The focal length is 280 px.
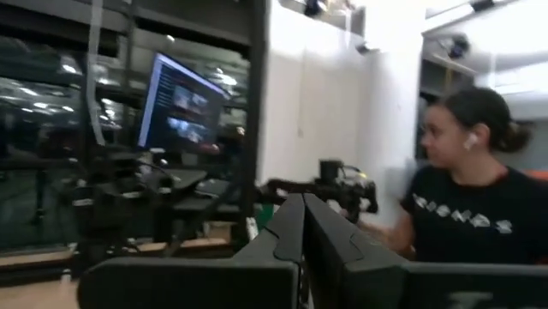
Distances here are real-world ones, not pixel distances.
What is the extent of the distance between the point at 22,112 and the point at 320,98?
2.72m

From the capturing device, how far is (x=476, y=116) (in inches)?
27.47

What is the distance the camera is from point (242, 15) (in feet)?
8.83

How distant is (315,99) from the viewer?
3.08m

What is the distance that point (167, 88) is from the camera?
3.116 ft

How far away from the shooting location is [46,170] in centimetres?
236.1

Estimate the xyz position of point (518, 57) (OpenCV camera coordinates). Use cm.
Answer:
(315.1, -130.3, 357.1)

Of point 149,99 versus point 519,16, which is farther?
point 519,16

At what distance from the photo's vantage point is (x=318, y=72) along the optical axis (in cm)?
304.3

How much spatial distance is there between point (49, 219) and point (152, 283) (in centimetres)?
313.9

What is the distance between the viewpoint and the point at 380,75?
3.20 metres

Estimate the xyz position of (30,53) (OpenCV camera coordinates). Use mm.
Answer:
(-1908, -802, 2128)

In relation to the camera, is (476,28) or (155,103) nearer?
(155,103)

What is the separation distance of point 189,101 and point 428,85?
4457 millimetres

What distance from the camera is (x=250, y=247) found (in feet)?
0.20

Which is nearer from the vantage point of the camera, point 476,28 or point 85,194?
point 85,194

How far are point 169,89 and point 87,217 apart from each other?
576 mm

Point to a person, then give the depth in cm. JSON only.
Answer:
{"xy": [471, 202], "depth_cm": 75.4}
